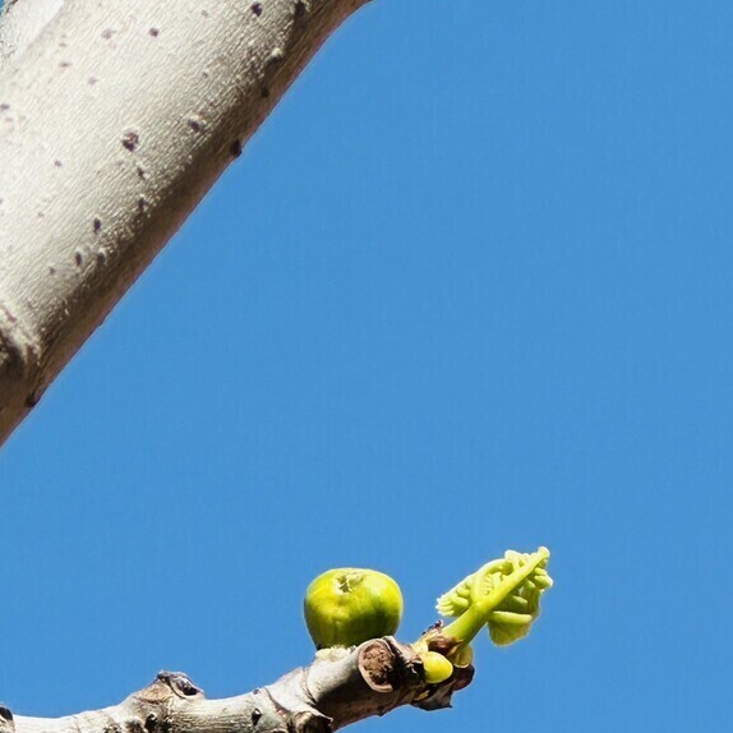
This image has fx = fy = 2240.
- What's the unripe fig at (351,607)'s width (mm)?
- About 17 millimetres
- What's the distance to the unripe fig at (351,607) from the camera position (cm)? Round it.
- About 40 centimetres
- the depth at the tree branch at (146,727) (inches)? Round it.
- About 15 inches
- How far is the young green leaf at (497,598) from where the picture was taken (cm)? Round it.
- About 38 centimetres
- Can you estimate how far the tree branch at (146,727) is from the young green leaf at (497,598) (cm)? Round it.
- About 6 centimetres
